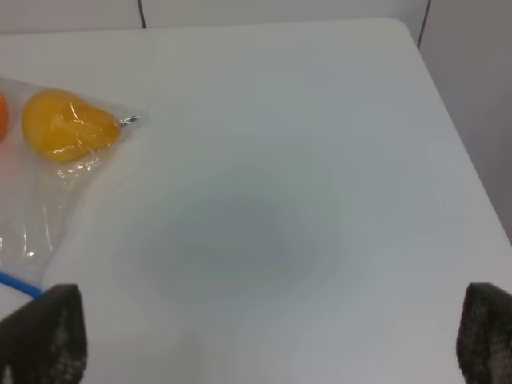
For alignment with the pear, would you move the gripper left or right?
[1] left [2] right
[1] left
How far forward is the pear, measured from the fingertips along where the gripper points?
[1] 5.1 in [2] 14.4 in [3] 3.0 in [4] 8.6 in
[2] 14.4 in
